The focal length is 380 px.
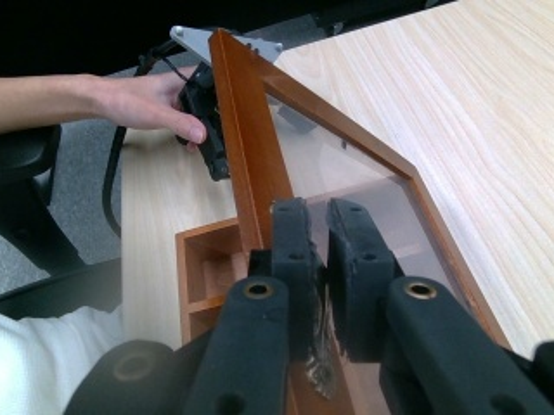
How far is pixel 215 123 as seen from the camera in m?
0.335

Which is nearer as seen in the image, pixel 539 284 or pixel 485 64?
pixel 539 284

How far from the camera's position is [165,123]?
33.5 cm

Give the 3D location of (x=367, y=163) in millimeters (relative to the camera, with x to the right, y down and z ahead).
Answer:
(67, -33, 277)

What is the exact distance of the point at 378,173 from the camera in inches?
11.14

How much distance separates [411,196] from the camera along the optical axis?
1.013ft

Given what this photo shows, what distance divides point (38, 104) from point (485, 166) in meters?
0.432

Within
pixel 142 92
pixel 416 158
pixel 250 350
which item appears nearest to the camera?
pixel 250 350

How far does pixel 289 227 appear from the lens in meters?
0.091

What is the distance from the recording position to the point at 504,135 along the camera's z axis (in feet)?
1.216

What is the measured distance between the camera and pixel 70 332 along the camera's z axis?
417 millimetres

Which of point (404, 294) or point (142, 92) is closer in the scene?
point (404, 294)

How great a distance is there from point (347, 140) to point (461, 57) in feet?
0.907

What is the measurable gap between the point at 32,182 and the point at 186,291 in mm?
285

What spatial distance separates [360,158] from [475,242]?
0.450 ft

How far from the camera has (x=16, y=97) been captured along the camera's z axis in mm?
359

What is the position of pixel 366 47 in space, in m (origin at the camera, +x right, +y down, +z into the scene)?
(0.114, -0.204, 0.475)

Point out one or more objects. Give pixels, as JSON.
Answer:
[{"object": "glazed lid", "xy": [251, 147]}]
